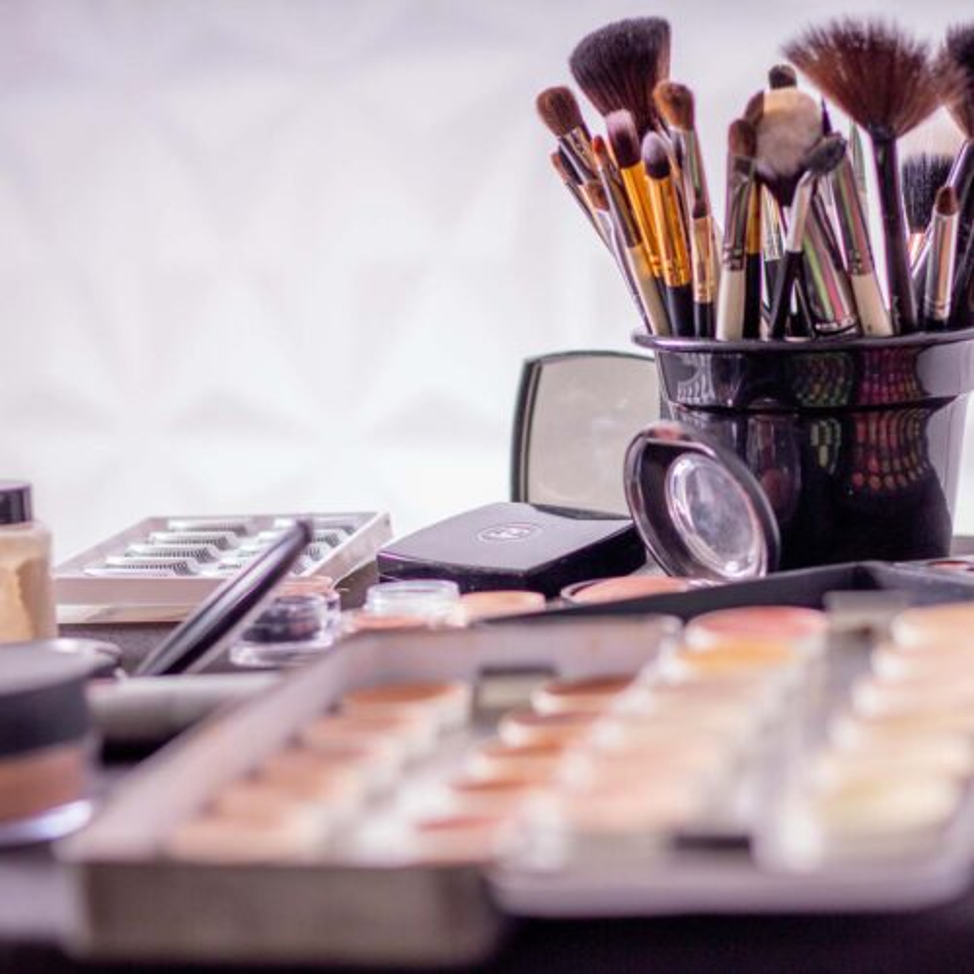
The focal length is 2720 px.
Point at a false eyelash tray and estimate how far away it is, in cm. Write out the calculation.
Location: (207, 556)
Opposite edges: (55, 579), (390, 528)
Span in the image = sqrt((390 - 55)**2 + (579 - 528)**2) = 339 px
Actual span ~ 11.5 cm
Distance = focal length * actual span / span in the image = 2720 * 11.5 / 339 = 92.3 cm
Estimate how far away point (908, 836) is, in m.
0.56
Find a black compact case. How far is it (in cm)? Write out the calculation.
Location: (517, 548)
Opposite edges: (378, 556), (641, 544)
Span in the image = sqrt((641 - 378)**2 + (556 - 544)**2) = 263 px
Actual span ~ 8.6 cm
Distance = focal length * actual span / span in the image = 2720 * 8.6 / 263 = 88.9 cm
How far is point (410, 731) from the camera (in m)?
0.63
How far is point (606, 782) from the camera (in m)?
0.59
